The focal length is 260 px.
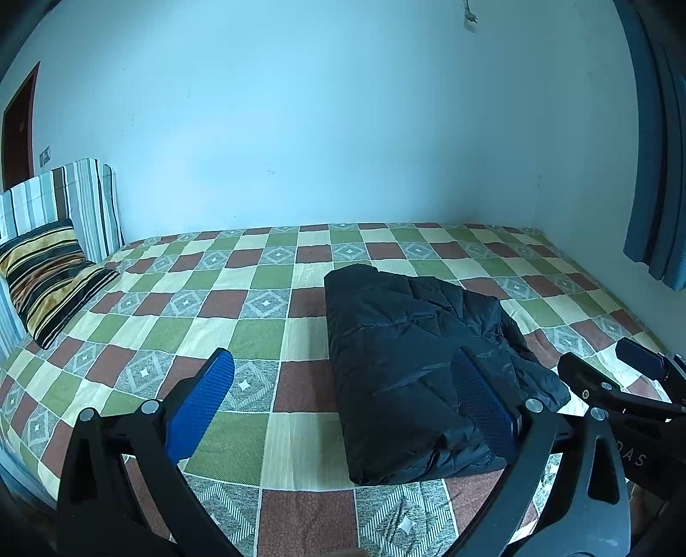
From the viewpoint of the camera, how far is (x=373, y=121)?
2.515 feet

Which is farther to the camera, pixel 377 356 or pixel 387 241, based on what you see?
pixel 387 241

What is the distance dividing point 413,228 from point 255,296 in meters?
0.565

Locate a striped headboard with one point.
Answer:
[73,202]

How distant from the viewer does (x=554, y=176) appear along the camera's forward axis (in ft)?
2.493

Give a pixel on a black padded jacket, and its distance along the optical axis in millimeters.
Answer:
(412,369), 257 millimeters

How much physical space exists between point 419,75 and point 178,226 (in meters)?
1.056

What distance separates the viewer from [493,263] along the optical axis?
25.91 inches

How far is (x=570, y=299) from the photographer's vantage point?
1.612 ft

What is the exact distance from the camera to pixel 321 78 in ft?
2.246

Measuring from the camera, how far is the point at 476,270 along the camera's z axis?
62.8cm

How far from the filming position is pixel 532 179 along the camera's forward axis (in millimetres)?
856

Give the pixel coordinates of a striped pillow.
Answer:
(47,279)

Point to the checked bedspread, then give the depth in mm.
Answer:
[257, 300], 536 mm

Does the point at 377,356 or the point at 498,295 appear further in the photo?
the point at 498,295

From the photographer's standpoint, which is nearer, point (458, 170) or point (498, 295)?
point (498, 295)

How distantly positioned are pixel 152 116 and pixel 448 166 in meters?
1.137

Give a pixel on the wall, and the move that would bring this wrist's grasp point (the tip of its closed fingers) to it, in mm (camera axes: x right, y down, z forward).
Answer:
[300, 129], offset (-146, -522, 636)

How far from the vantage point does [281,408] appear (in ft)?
1.009

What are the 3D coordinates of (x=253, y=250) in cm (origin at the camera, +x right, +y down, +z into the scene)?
(-26.8, -7.7, 73.8)

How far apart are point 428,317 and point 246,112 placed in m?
0.844

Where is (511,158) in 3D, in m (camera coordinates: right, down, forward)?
(0.660, -0.471, 0.820)
